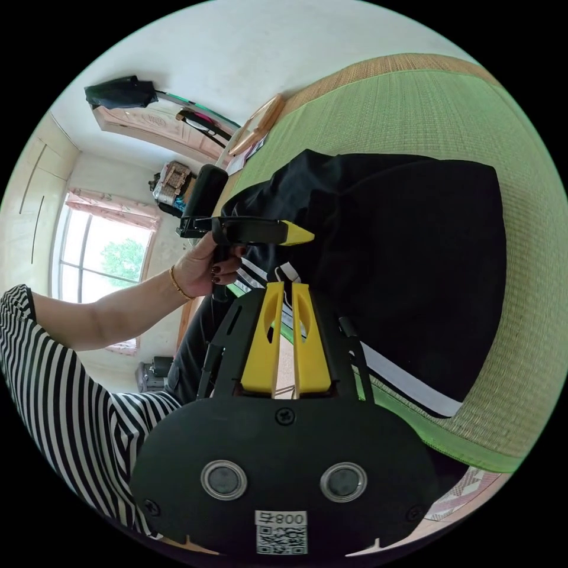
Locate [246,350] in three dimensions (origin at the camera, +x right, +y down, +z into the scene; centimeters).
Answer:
(-1.8, 2.8, 7.3)

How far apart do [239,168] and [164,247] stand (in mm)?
2879

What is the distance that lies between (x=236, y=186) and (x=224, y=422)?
0.86 meters

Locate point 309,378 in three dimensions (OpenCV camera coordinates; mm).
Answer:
(10, 37, 63)

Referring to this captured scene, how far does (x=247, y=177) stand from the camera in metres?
0.60

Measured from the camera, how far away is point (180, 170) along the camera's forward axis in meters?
1.71

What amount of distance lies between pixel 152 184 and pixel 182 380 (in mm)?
2892

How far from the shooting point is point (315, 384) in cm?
6.1

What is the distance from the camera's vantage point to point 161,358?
115.53 inches

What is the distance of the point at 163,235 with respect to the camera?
2.57 m

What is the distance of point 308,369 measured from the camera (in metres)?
0.07

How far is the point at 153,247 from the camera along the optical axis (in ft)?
8.32

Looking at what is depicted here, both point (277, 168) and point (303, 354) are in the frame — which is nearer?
point (303, 354)

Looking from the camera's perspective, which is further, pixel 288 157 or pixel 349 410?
pixel 288 157

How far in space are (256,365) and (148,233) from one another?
369.2cm

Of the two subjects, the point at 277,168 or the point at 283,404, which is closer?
the point at 283,404

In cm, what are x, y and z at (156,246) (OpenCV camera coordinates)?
(-248.7, -83.0, 256.0)

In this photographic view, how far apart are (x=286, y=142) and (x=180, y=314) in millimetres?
3706

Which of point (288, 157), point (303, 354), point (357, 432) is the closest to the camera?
point (357, 432)

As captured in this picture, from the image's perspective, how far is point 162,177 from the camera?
1598 millimetres

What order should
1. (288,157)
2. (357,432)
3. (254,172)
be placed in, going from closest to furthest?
(357,432)
(288,157)
(254,172)

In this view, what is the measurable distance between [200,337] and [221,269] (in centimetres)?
23.4

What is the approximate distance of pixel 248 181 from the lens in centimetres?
57.6
